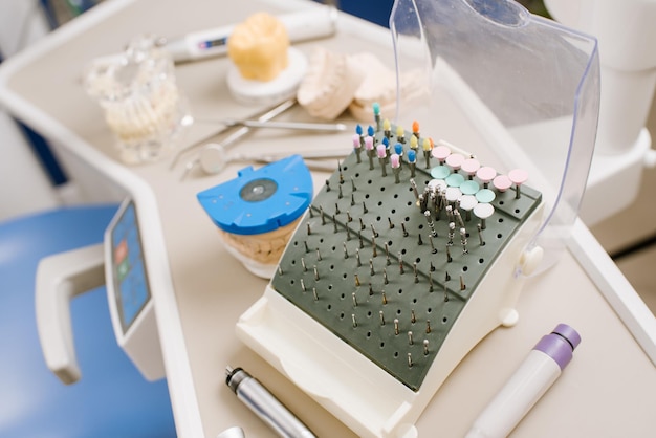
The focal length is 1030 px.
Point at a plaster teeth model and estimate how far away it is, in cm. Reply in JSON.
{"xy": [329, 84], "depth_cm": 88.1}
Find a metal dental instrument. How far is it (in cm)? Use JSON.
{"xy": [279, 125], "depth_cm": 89.6}
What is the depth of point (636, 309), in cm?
72.9
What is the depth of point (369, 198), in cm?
74.2
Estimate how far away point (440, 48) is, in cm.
82.4
